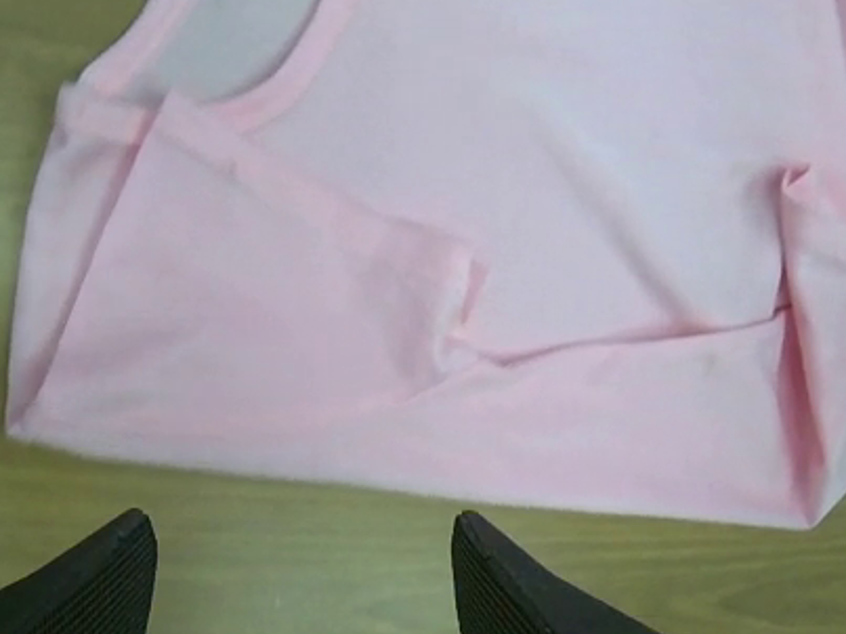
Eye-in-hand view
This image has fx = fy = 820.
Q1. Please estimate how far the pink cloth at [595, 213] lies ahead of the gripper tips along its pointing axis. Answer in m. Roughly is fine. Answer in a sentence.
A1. Projected onto the approach axis, the distance from the fingertips to the pink cloth comes to 0.24 m.

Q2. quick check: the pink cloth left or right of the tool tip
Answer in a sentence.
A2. In this image, the pink cloth sits on the gripper's right.

